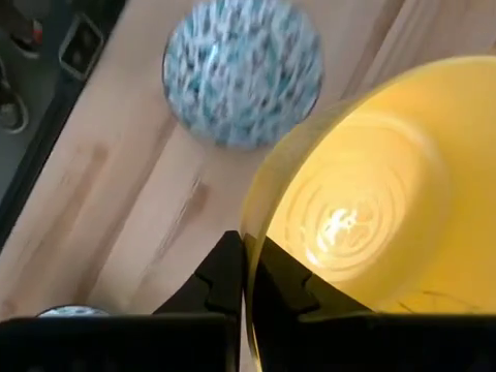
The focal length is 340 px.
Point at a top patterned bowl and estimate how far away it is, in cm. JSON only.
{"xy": [243, 63], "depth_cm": 30.4}
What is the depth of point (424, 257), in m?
0.15
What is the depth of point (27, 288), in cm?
32.7
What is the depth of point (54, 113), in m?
0.32
